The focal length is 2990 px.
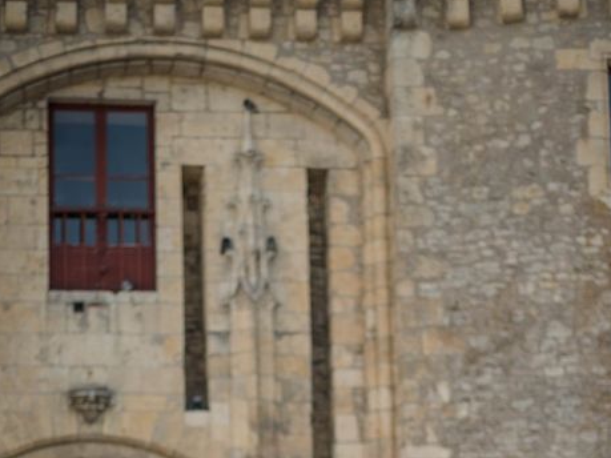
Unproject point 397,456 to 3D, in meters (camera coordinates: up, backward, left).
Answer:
(-1.94, -25.51, -0.78)

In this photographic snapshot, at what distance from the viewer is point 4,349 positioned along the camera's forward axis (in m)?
25.6

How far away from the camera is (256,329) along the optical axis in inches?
1021

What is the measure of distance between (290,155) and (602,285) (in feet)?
10.1

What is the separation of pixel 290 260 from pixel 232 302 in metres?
0.70

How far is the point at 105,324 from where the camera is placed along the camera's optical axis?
2584 cm

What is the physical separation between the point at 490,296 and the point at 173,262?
2836mm

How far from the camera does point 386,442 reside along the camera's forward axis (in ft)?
84.5

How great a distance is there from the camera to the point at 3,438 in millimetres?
25371

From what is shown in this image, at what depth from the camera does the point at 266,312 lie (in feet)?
85.3

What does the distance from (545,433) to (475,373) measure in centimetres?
77

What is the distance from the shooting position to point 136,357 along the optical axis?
84.7 feet

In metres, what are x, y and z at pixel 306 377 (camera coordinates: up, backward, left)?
(-1.30, -26.11, -0.01)

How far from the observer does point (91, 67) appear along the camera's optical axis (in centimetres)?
2617

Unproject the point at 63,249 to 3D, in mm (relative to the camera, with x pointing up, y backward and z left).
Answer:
(-180, -26116, 2118)

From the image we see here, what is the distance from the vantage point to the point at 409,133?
25.9 metres

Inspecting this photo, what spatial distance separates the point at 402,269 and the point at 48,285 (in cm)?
308

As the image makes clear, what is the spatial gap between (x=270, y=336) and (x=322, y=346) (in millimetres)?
668
